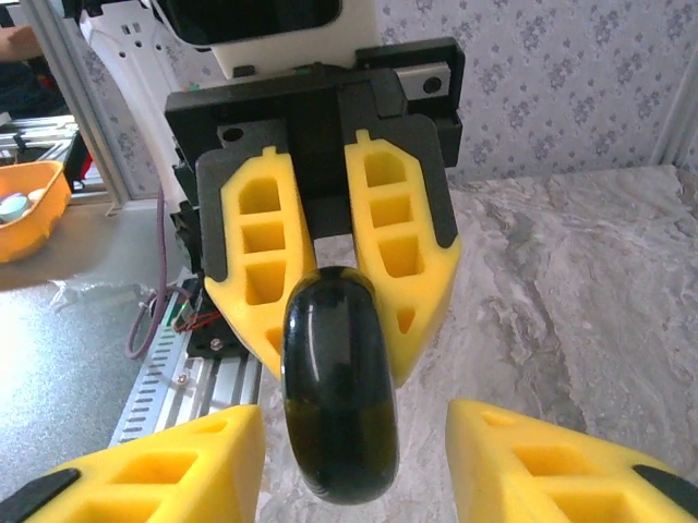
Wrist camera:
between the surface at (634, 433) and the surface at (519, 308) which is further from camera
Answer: The surface at (519, 308).
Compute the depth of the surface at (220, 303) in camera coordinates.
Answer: 10.6 centimeters.
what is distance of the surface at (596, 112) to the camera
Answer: 75.2 centimeters.
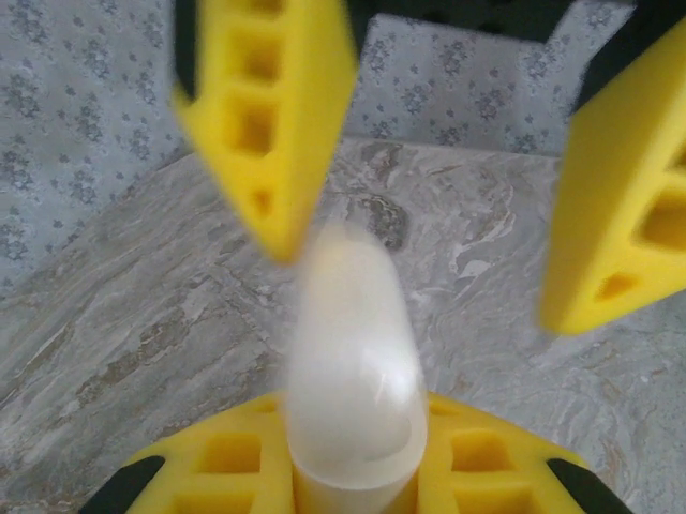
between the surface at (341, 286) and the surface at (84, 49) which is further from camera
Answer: The surface at (84, 49).
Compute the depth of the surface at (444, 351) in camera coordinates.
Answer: 37.1 centimeters.
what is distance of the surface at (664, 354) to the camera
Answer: 34.5 centimeters.
